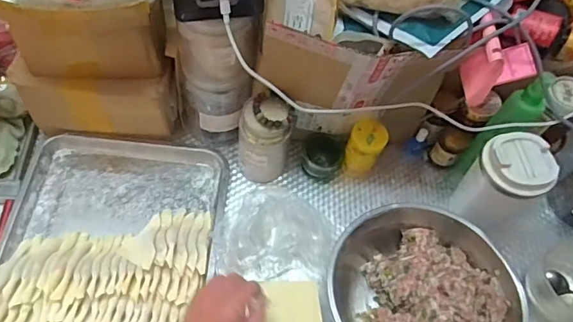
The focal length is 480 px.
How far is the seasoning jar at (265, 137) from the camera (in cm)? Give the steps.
Endpoints: (271, 94), (254, 182)
True span ≈ 13.0 cm
Apparent span = √((271 - 254)² + (182 - 94)²) = 90 px
Distance from the camera = focal length × true span / apparent span = 480 × 13.0 / 90 = 69.3 cm
